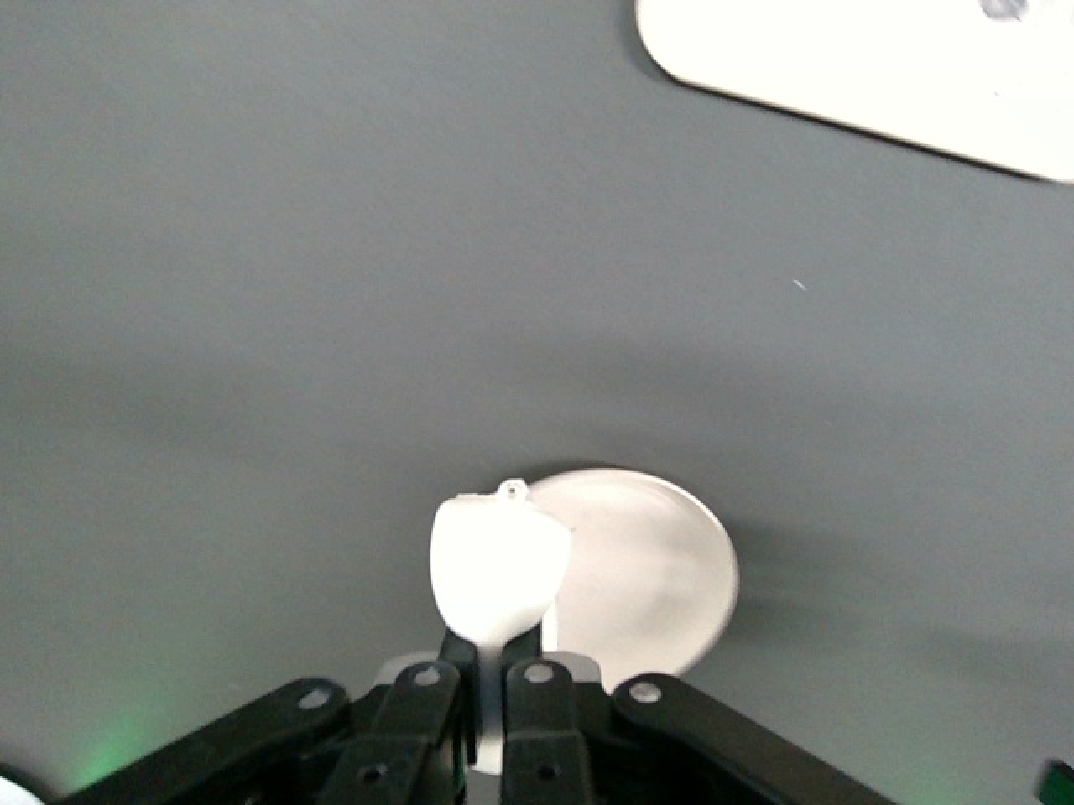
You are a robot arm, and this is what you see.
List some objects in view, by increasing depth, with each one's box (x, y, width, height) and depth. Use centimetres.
- white plate: [636, 0, 438, 183]; 36.6 cm
- white plate: [530, 468, 208, 223]; 48.9 cm

